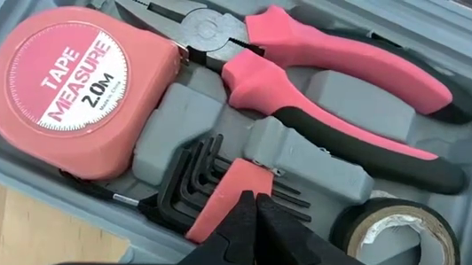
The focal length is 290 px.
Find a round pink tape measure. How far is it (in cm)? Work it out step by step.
Position in the image: (80, 93)
Edge pixels: (0, 48), (146, 120)
Size in pixels = √((146 - 0)² + (120 - 48)²) = 163 px
Actual size ≈ 5.8 cm
Depth = focal length · actual size / size in pixels = 290 · 5.8 / 163 = 10.3 cm
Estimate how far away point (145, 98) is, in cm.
10.5
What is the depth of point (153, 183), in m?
0.10
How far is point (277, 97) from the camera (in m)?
0.11
